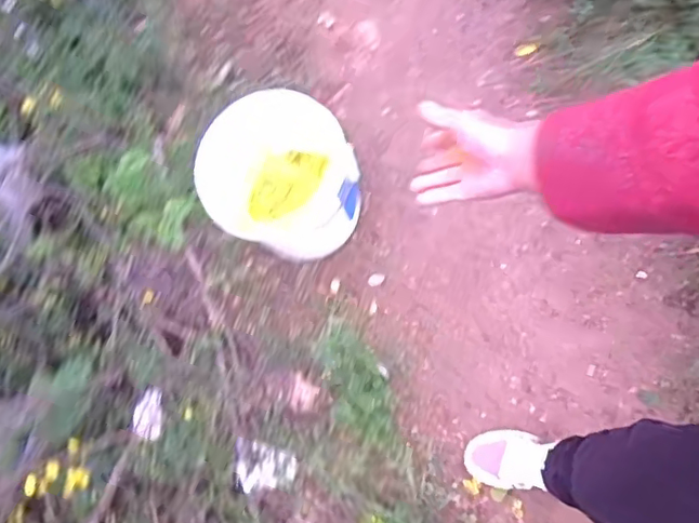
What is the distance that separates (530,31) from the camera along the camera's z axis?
1353mm

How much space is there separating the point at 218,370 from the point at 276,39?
0.793 metres

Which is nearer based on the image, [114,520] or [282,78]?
[114,520]

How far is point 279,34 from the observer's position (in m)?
1.479

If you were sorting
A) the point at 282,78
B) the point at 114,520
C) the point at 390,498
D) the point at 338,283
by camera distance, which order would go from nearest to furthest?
the point at 114,520 → the point at 390,498 → the point at 338,283 → the point at 282,78

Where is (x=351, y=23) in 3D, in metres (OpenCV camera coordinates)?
(0.004, -0.570, 1.468)

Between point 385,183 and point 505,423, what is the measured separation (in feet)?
1.860

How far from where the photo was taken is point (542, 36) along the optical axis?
1.335m

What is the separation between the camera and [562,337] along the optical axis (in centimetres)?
123.1

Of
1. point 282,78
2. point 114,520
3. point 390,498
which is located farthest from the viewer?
point 282,78

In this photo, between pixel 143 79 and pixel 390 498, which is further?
pixel 143 79

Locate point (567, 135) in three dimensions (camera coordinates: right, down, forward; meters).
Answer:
(0.159, -0.092, 0.448)

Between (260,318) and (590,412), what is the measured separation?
688 millimetres

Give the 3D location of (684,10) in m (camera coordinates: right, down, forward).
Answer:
(0.619, -0.465, 1.137)

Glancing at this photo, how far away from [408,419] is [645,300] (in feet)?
1.711

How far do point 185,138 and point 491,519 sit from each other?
105.7 cm

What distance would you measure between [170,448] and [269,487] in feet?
0.704

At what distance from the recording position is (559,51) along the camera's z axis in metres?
1.305

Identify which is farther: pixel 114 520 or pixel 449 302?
pixel 449 302

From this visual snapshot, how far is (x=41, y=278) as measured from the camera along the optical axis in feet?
4.401

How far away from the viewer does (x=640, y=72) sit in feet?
3.690

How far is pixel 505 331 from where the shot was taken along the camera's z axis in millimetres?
1251

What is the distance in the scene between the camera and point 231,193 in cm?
113.0
